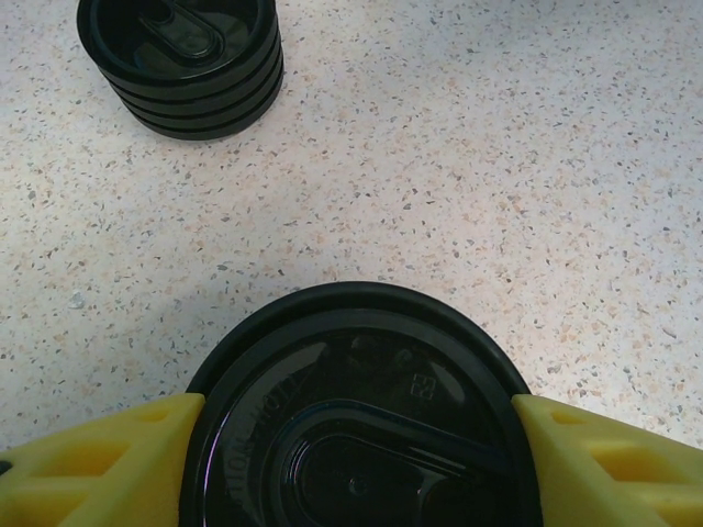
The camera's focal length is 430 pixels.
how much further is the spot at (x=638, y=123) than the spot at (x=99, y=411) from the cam 40 millimetres
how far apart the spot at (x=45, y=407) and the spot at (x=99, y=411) 25 millimetres
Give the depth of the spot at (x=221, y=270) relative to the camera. 210 millimetres
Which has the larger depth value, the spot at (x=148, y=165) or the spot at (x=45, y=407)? the spot at (x=148, y=165)
